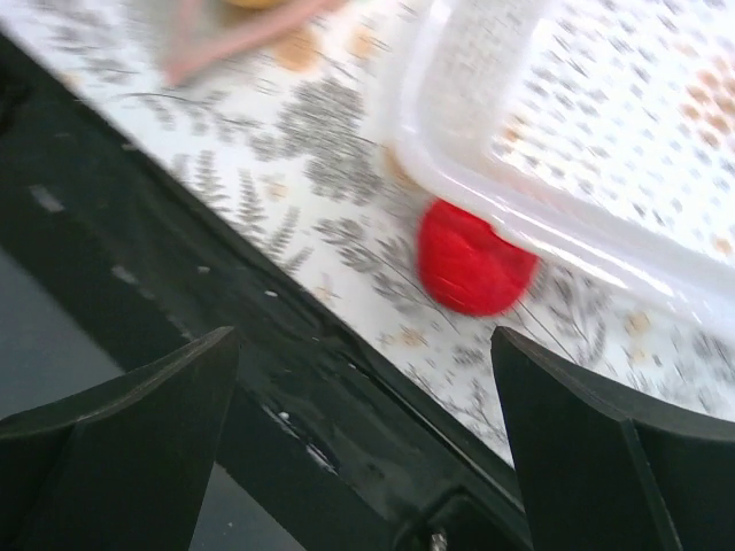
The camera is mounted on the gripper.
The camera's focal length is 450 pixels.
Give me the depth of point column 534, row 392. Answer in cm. 11.0 cm.
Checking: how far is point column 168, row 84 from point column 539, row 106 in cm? 23.9 cm.
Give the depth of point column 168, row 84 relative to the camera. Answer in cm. 30.0 cm.
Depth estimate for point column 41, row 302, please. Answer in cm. 32.6 cm.
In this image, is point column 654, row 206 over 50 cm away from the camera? No.
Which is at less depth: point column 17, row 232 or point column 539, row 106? Point column 539, row 106.
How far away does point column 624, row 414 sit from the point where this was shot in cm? 7.7 cm.
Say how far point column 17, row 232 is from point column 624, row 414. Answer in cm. 39.5 cm.
